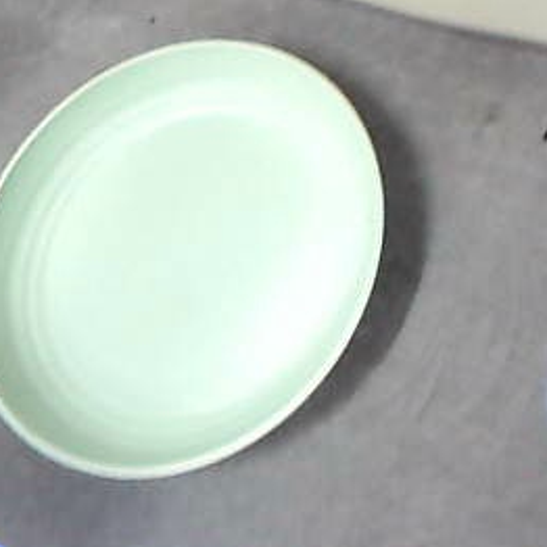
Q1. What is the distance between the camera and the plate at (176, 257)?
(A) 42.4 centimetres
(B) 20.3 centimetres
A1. A

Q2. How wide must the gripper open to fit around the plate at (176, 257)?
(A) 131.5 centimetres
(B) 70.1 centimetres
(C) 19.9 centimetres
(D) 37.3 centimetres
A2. C

